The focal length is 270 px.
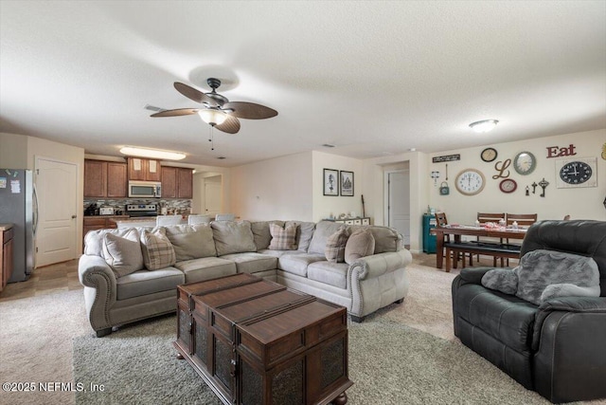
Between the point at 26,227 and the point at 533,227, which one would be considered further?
the point at 26,227

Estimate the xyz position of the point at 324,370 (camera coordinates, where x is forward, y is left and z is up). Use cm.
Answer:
(153, -12, -94)

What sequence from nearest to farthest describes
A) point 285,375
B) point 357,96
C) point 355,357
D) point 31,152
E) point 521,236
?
point 285,375 < point 355,357 < point 357,96 < point 521,236 < point 31,152

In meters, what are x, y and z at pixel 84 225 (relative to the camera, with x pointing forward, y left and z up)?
(5.83, 4.69, -0.49)

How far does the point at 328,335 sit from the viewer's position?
1557mm

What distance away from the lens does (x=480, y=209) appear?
567 cm

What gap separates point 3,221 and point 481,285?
6.32m

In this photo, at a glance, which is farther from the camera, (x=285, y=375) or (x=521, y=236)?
(x=521, y=236)

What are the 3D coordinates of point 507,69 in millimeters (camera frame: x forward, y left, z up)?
(2379, -1789, 1162)

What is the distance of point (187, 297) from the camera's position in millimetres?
2004

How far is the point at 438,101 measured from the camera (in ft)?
10.3

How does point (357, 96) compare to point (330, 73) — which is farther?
point (357, 96)

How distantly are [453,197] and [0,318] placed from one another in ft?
24.2

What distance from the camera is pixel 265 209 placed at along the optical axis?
7.29 meters

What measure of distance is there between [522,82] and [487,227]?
2.51 m

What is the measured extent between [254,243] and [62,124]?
3263mm

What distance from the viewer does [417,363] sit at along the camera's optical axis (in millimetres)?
1991

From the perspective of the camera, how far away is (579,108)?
132 inches

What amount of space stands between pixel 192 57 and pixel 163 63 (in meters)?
0.30

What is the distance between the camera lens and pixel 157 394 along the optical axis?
169cm

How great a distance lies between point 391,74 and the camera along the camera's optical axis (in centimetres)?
246

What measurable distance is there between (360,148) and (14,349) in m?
5.57

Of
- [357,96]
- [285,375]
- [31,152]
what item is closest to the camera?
[285,375]
